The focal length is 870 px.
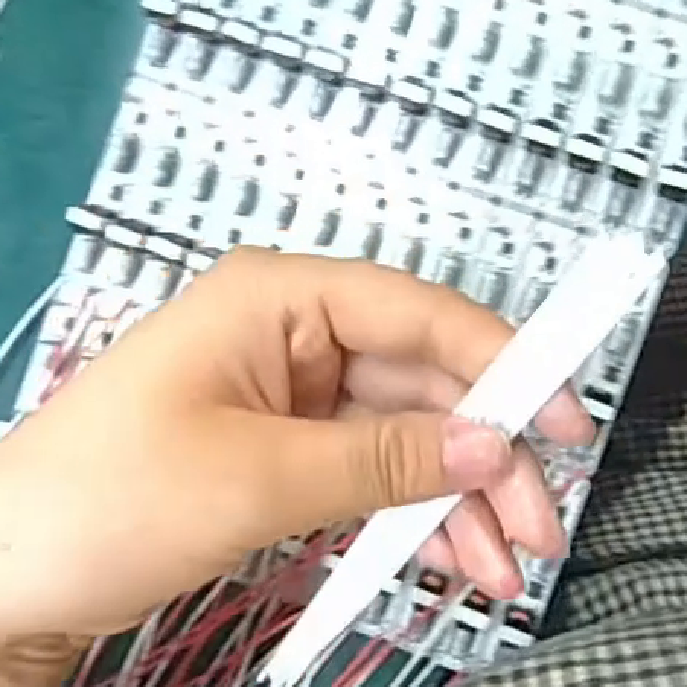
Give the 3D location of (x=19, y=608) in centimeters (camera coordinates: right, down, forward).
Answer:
(-5.6, 4.6, 16.8)

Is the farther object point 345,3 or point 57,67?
point 57,67

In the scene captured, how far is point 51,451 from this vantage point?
17.4 centimetres

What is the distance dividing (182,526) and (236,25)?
0.183 meters

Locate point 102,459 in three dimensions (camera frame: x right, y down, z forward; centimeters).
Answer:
(-4.4, 2.1, 17.1)

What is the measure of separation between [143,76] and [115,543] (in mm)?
193

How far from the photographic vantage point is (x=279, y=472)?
0.550 feet

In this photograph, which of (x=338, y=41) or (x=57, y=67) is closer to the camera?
(x=338, y=41)

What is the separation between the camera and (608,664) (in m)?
0.202

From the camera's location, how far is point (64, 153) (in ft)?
1.049

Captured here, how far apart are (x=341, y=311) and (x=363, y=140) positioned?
0.133 meters

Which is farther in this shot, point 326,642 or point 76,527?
point 326,642

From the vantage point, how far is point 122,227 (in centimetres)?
30.3

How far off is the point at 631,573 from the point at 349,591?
4.18 inches

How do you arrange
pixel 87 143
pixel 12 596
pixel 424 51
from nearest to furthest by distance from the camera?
pixel 12 596 → pixel 424 51 → pixel 87 143

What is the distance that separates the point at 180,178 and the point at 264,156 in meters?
0.031

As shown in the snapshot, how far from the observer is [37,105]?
1.055 ft

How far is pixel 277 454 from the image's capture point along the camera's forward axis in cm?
16.9

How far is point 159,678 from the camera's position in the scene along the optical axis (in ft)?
1.043

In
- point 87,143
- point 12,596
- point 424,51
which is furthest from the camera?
point 87,143

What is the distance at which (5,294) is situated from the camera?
1.065ft

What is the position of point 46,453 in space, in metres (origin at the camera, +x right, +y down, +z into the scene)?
(-0.055, 0.020, 0.174)

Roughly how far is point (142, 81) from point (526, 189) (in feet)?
0.457
